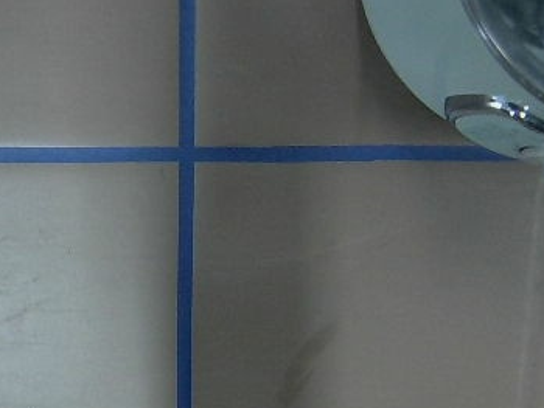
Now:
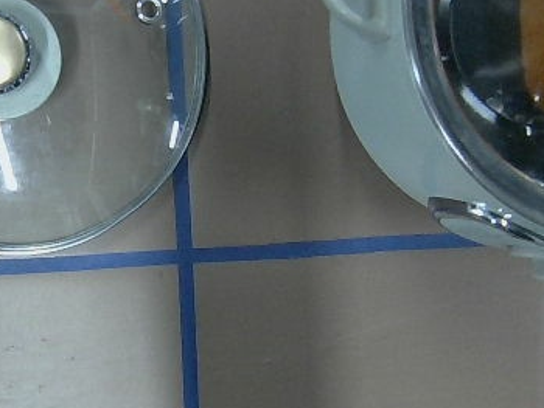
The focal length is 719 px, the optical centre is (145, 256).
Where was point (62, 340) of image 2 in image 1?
[60, 233]
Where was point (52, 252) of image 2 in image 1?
[53, 142]
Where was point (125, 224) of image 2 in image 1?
[128, 117]
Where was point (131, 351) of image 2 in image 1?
[127, 247]
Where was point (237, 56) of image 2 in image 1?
out of view
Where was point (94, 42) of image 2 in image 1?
out of view
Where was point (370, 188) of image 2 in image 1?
[374, 95]
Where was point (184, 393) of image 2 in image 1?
[178, 293]
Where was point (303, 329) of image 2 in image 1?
[300, 234]
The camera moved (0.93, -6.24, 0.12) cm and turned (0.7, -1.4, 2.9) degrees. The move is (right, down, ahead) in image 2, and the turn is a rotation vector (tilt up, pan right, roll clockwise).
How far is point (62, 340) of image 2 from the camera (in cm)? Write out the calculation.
Same point in image 1: (60, 233)
Lens distortion: small
With the camera's turn undone = (60, 233) rotated by (-0.7, 1.4, -2.9) degrees = (77, 246)
Disparity in y = 246 - 340 = -94 px
Pixels from centre = 246 - 256 = -10 px
Depth = (focal length × move down - pixels from centre × move ahead) / disparity = (719 × (-6.24) - (-10) × 0.12) / (-94) = (-4486.56 - (-1.2)) / (-94) = -4485.36 / (-94) = 47.7 cm
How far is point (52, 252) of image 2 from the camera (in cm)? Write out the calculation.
Same point in image 1: (53, 142)
Lens distortion: small
With the camera's turn undone = (53, 142) rotated by (-0.7, 1.4, -2.9) degrees = (66, 156)
Disparity in y = 156 - 252 = -96 px
Pixels from centre = 156 - 256 = -100 px
Depth = (focal length × move down - pixels from centre × move ahead) / disparity = (719 × (-6.24) - (-100) × 0.12) / (-96) = (-4486.56 - (-12)) / (-96) = -4474.56 / (-96) = 46.6 cm
